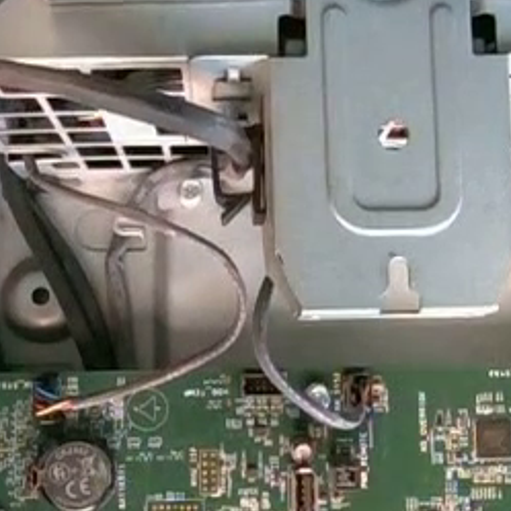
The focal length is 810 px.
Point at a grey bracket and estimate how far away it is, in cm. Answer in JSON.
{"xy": [392, 208], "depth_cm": 16.1}
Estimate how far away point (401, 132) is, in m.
0.161
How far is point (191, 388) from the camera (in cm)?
24.1
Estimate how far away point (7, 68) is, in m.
0.145
